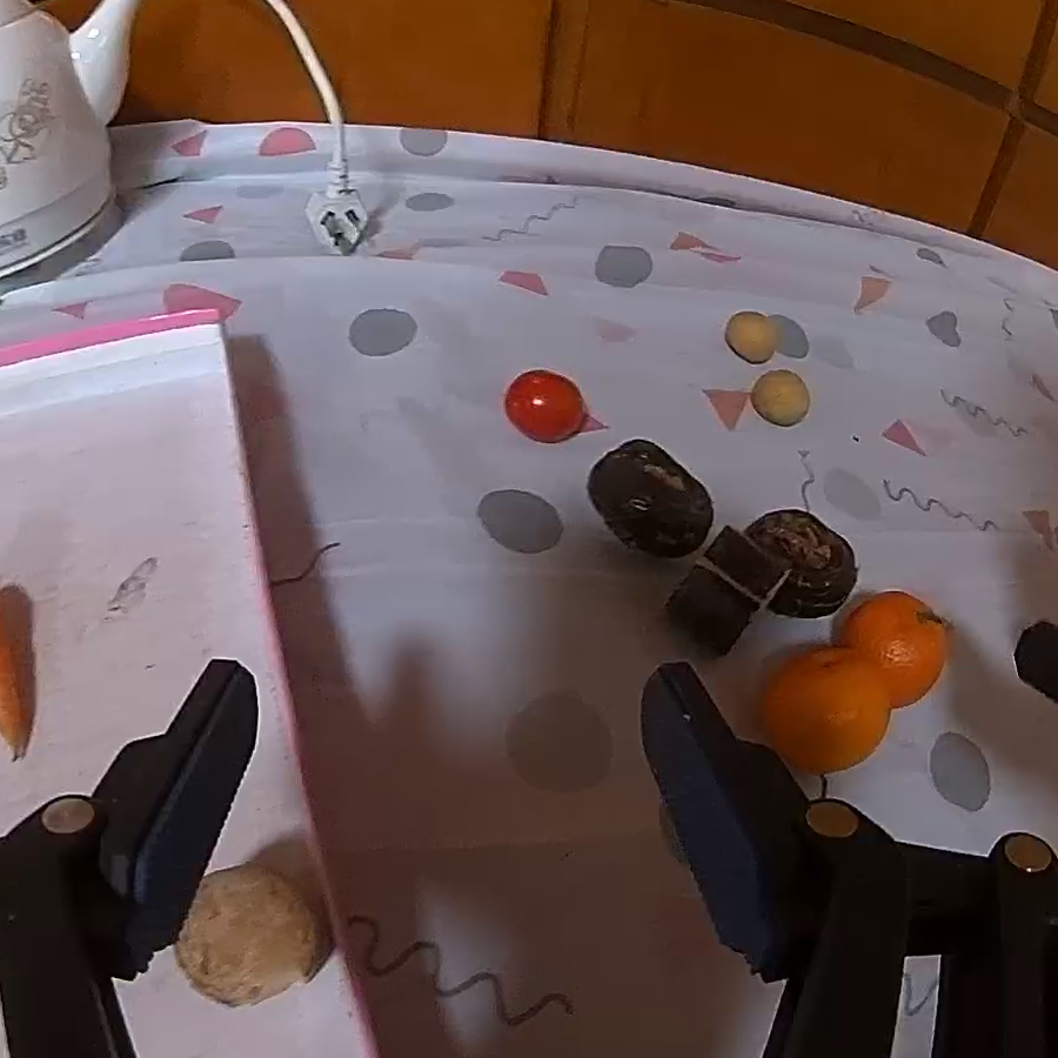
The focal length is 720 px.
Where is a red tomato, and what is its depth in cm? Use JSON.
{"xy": [541, 404], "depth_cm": 27.0}
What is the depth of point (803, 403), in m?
0.304
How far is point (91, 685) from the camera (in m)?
0.190
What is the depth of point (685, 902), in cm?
16.0
